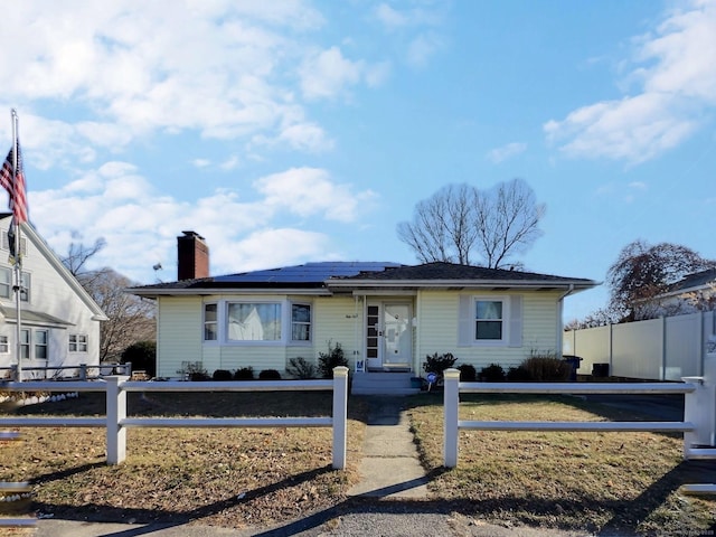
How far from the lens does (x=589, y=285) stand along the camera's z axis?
50.1ft

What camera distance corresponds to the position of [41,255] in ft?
86.7

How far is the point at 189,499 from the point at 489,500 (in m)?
2.85

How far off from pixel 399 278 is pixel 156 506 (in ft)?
36.0

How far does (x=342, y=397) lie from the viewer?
216 inches

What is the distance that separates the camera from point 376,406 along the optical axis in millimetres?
11172

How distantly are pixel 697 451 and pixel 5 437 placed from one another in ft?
23.6

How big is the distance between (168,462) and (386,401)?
6914mm

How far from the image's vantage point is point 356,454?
641 cm

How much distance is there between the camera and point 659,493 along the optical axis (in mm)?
4949

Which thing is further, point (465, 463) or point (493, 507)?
point (465, 463)

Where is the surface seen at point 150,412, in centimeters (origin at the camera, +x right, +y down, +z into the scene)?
(-445, 309, 1097)

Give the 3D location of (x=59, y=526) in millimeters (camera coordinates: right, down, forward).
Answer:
(-2559, 2214, 4387)

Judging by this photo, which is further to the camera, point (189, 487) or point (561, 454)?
point (561, 454)

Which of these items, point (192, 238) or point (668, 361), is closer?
point (668, 361)

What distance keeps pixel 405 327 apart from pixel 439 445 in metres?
9.62

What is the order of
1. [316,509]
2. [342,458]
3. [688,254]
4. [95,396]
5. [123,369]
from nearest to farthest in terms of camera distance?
[316,509] < [342,458] < [95,396] < [123,369] < [688,254]

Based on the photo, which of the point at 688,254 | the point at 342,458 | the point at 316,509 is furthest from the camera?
the point at 688,254

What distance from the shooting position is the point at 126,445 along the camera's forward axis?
22.3 ft

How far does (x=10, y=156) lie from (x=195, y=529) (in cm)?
1836

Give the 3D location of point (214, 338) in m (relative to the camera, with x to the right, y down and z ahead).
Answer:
(-4.66, 2.27, 16.58)

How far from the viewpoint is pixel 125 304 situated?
43.6 metres

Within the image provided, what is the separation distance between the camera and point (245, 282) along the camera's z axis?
1661cm
